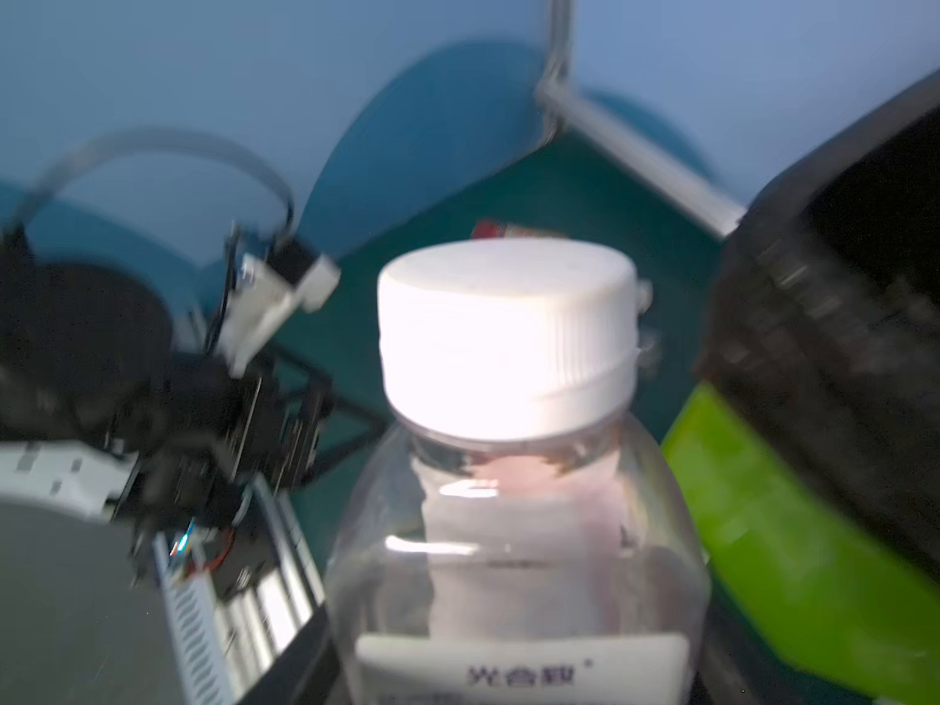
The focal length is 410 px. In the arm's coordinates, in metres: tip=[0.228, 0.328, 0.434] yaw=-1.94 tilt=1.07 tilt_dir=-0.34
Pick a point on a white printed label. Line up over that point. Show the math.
White printed label: at (417, 670)
Going straight down, the gripper lands at: (521, 624)
Error right in the picture: about -0.010 m
Error up in the picture: about -0.015 m
Picture right, in the arm's axes = (cos(yaw), sin(yaw)) = (cos(-1.94), sin(-1.94)) = (-0.361, -0.933)
Picture up, in the arm's axes = (-sin(yaw), cos(yaw)) = (0.933, -0.361)
Move = error right * picture right + error up * picture up = -0.010 * (-0.361, -0.933) + (-0.015) * (0.933, -0.361) = (-0.010, 0.015) m
Goal = tip + move = (0.228, 0.328) + (-0.010, 0.015) = (0.218, 0.343) m
Distance to move = sqrt((-0.010)^2 + 0.015^2) = 0.018 m
Lined up before the move (within 0.02 m)? 0.018 < 0.02, so yes
